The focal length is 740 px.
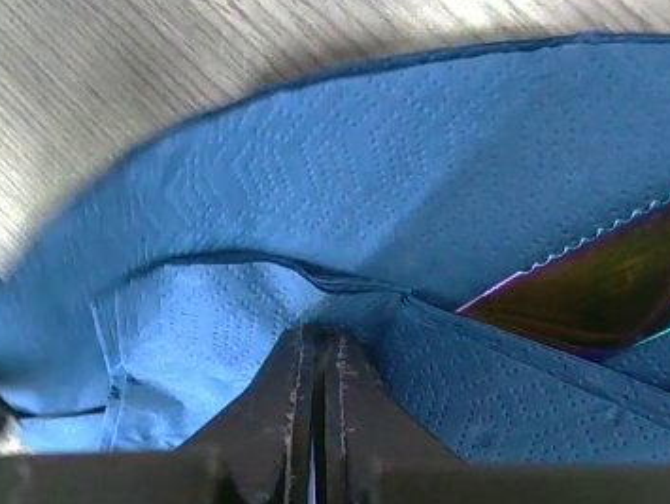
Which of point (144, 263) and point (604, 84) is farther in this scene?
point (144, 263)

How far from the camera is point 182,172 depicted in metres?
0.143

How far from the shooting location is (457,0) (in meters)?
0.114

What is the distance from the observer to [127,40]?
5.73 inches

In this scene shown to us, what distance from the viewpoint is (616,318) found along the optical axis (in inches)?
4.67

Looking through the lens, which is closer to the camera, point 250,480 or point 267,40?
point 250,480

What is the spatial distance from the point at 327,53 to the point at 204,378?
7.6cm

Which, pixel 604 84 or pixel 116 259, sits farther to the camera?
pixel 116 259

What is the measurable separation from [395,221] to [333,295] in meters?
0.019

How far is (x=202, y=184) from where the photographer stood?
0.142 meters

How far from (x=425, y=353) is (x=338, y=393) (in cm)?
3.0

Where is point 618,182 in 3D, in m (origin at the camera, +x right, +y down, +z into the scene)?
(0.043, -0.011, 0.111)

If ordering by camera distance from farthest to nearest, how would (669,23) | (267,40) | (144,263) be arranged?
(144,263) > (267,40) > (669,23)

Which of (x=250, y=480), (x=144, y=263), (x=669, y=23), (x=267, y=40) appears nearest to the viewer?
(x=250, y=480)

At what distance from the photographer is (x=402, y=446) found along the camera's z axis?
0.088 metres

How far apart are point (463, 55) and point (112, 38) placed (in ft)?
0.239

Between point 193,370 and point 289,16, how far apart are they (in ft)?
0.257

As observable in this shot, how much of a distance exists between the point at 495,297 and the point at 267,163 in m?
0.047

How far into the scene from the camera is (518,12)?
111mm

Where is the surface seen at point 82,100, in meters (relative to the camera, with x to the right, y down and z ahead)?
(-0.054, -0.032, 0.157)

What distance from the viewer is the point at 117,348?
0.170m

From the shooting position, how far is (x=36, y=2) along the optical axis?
0.152m

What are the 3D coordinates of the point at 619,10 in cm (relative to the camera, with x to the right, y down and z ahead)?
(4.0, -3.4, 10.4)
